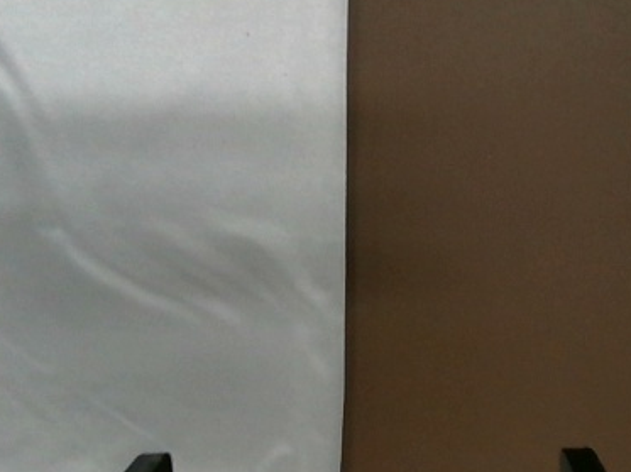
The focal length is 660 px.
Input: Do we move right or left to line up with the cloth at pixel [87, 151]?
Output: left
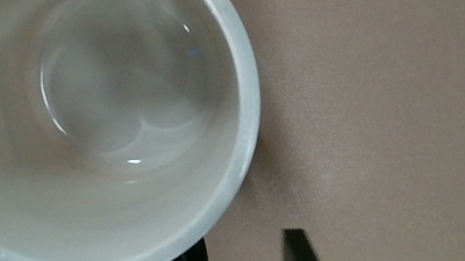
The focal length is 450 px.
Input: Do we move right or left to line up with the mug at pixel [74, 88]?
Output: left
